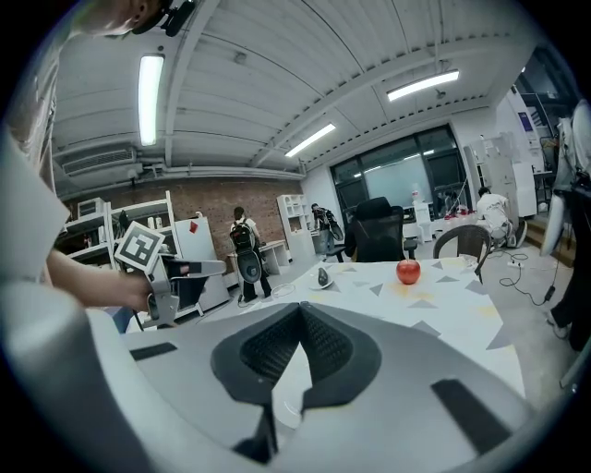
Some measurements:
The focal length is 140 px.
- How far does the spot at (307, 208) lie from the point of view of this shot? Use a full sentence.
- The depth of the spot at (307, 208) is 4502 millimeters.
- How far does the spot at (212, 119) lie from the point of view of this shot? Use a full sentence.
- The depth of the spot at (212, 119) is 1603 millimeters.
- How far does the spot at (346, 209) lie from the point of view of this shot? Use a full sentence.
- The depth of the spot at (346, 209) is 4238 millimeters.
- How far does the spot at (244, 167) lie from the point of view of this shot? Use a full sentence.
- The depth of the spot at (244, 167) is 2873 millimeters.
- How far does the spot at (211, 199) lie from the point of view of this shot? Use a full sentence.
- The depth of the spot at (211, 199) is 2707 millimeters.
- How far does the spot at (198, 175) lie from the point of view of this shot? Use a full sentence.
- The depth of the spot at (198, 175) is 2339 millimeters.
